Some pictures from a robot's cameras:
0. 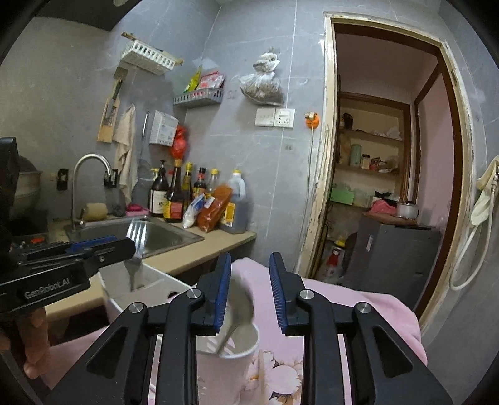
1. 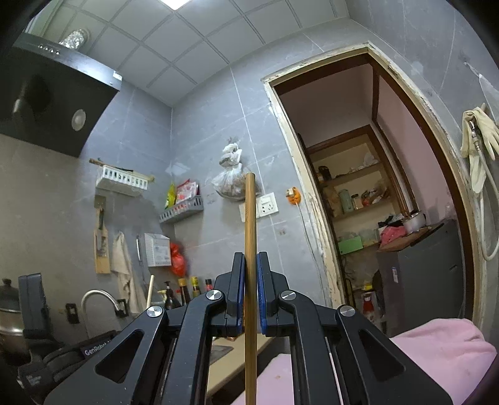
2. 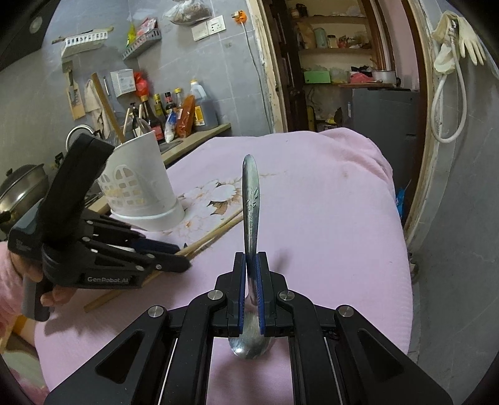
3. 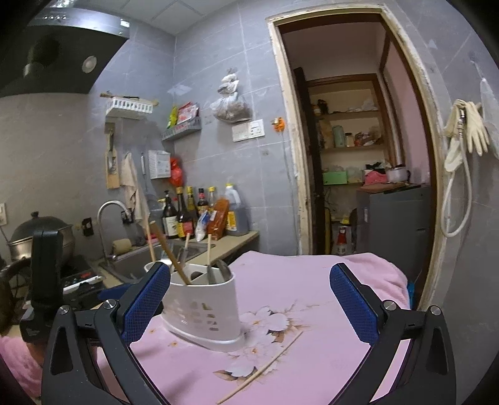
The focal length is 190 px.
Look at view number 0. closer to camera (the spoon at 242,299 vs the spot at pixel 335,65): spoon at 242,299
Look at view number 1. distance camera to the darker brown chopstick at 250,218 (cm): 13.0
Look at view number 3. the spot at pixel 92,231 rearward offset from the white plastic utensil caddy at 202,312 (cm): 40.0
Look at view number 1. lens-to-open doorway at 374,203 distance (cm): 162.3
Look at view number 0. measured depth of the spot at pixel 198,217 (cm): 75.0
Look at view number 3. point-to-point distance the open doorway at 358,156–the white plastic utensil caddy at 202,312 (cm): 207.0
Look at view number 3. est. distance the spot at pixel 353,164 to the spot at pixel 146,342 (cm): 213.2
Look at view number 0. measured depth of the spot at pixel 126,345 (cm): 4.3
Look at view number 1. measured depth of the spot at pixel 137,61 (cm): 83.2
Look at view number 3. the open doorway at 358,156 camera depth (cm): 173.8
